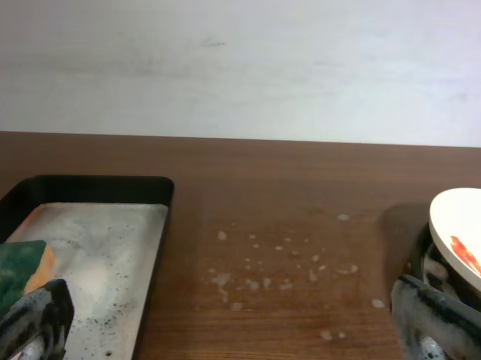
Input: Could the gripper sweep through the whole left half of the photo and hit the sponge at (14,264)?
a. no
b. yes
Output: b
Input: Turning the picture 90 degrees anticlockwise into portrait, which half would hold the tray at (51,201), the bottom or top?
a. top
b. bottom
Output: b
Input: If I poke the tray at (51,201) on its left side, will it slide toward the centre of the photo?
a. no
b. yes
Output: b
